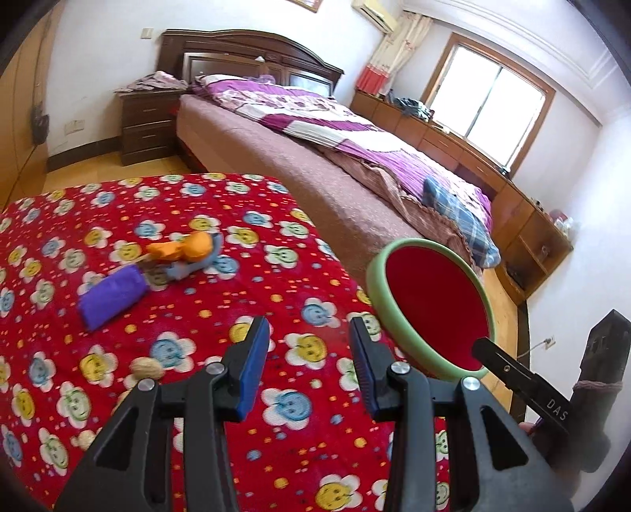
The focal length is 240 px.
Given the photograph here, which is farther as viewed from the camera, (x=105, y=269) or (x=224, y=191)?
(x=224, y=191)

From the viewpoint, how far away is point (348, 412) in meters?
0.175

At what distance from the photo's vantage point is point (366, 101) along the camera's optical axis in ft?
8.925

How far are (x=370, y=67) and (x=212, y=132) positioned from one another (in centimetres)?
275.7

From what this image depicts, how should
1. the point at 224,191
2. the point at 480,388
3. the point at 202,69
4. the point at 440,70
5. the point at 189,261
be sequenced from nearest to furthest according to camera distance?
the point at 480,388 → the point at 189,261 → the point at 224,191 → the point at 202,69 → the point at 440,70

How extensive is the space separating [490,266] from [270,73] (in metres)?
2.238

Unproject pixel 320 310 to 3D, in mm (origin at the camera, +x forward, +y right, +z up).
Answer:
(247, 8, -51)

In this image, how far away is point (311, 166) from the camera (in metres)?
0.812

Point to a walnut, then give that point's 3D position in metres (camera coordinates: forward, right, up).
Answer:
[147, 368], at (0.137, -0.124, -0.081)

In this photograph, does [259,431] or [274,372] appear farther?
[274,372]

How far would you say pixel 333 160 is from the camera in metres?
0.908

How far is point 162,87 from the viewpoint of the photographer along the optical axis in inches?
40.96

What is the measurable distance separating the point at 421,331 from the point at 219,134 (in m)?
1.124

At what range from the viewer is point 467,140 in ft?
7.970

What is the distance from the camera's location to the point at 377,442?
15.9cm

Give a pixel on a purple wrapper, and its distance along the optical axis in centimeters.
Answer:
(112, 301), 15.5 centimeters

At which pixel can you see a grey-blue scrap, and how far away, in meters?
(189, 268), 0.217 meters

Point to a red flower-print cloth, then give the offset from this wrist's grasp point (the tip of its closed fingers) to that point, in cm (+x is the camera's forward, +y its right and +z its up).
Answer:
(189,315), offset (6.3, -11.0, -1.5)

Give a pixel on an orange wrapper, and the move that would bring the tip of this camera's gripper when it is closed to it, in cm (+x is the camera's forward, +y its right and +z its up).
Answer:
(185,248), offset (7.1, -11.6, 4.6)

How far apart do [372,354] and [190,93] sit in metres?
1.893

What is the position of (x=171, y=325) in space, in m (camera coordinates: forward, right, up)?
(0.180, -0.123, -0.056)

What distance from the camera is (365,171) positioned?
80.4cm

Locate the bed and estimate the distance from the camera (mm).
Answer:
(355, 185), 799 mm
